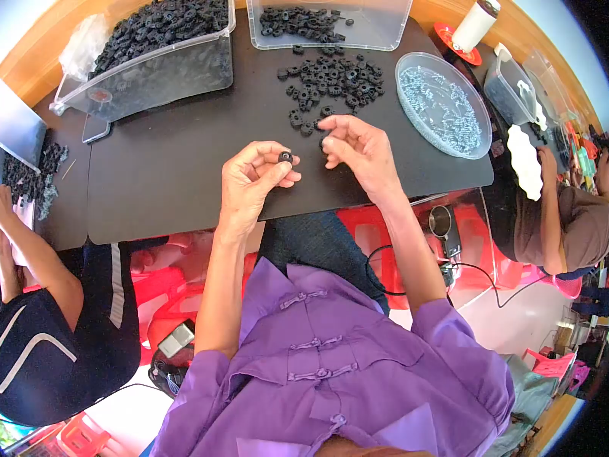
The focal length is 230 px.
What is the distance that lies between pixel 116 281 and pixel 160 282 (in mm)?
425

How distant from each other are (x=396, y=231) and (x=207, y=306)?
0.271 metres

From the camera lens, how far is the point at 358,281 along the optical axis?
1.446 ft

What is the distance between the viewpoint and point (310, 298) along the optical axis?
413 mm

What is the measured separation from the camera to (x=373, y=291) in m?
0.450

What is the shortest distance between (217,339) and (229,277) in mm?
104

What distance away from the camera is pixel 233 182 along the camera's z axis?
247 millimetres

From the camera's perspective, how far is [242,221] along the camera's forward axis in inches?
10.15

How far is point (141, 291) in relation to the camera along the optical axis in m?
0.775

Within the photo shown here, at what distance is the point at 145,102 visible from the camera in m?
0.269

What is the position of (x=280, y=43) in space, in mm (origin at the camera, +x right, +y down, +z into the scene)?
(-33, -346, 333)

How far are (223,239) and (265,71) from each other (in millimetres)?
304

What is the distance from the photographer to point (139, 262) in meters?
0.898

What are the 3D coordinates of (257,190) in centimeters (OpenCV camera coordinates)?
(-5.2, -4.2, 25.4)

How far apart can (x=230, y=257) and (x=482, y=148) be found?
489mm

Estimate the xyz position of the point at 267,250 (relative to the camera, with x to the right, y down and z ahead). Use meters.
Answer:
(-0.075, 0.046, 0.476)

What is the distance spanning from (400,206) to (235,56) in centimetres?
38.4

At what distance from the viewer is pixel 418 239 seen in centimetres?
28.5
